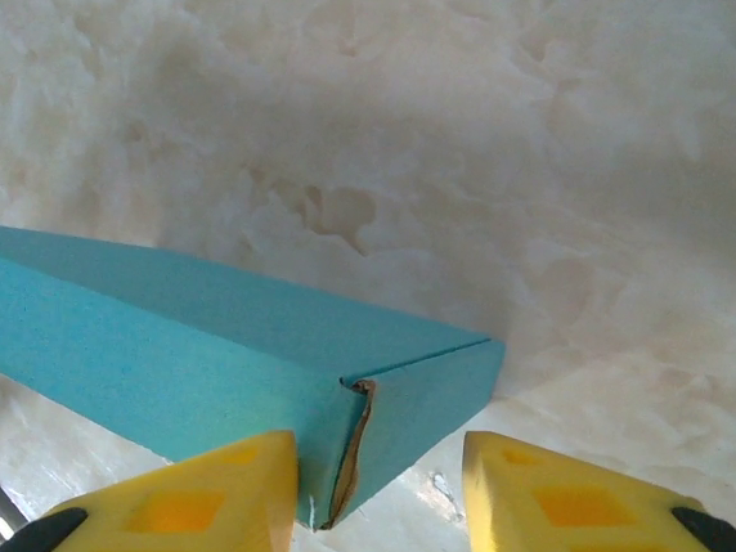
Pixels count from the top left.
Input: Would a 1.2 centimetres advance of the TCP along its approach vector fall short of the paper box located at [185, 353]? Answer yes or no.
Output: Yes
Input: Determine if the paper box is positioned left of the end effector. Answer yes or no.
Output: Yes
